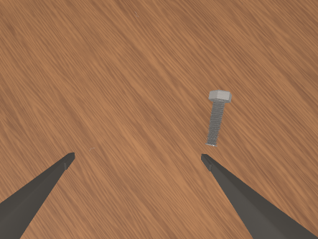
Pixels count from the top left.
From where the fingers are now, what move reaches the bolt at 217,114? Give all three directions.
Right: 0.103 metres / up: 0.007 metres / forward: 0.103 metres.
